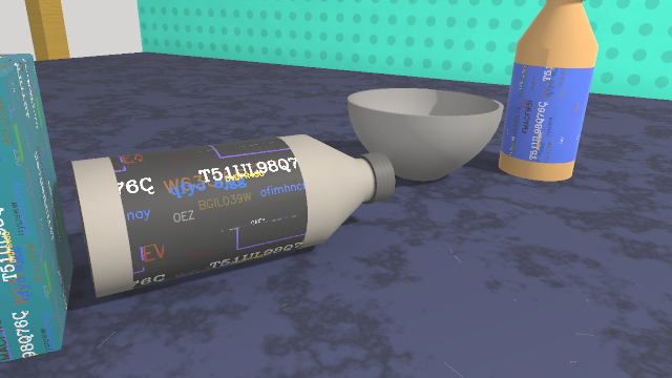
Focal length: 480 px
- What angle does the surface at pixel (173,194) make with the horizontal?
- Approx. 52°
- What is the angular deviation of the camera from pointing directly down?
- Approx. 69°
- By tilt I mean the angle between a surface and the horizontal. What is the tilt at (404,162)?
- Approx. 49°
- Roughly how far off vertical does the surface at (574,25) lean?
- Approx. 30°
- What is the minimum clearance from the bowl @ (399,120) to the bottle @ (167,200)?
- Approx. 4.6 cm
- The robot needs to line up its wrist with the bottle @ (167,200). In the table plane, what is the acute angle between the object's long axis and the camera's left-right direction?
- Approx. 30°
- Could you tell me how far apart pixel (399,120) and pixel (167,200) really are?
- Approx. 17.9 cm
